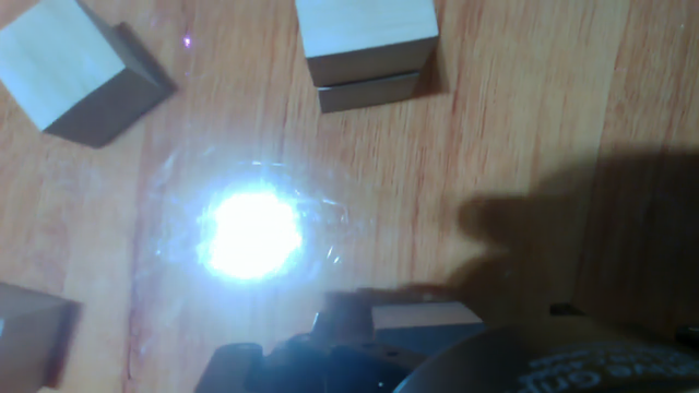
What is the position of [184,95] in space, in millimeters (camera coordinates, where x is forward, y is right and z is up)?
(276, -96, 57)

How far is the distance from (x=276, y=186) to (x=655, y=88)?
22.1 centimetres

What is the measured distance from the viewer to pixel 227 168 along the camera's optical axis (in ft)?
0.901

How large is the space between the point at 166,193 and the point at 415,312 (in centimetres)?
15.0

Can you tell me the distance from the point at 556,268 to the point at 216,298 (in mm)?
188

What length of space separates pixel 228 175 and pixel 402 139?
9.9cm

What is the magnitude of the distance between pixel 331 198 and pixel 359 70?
0.087 metres

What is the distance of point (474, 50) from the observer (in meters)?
0.280

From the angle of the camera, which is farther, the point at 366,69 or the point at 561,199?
the point at 561,199

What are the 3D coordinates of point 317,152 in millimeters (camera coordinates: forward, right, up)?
(276, -22, 26)

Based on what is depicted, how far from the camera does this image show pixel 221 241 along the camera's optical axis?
27.3 centimetres

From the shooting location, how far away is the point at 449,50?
280mm

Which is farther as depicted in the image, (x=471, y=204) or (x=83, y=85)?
(x=471, y=204)

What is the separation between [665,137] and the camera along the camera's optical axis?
279 mm

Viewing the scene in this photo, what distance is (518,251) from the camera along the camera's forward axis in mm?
275

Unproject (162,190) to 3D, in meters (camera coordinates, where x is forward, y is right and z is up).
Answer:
(0.273, -0.107, 0.004)

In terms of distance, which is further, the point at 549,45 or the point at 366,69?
the point at 549,45

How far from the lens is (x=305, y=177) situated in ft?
0.903

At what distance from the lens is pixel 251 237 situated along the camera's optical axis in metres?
0.273

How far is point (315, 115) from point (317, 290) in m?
0.098

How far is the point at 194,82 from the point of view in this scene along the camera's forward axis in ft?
0.907
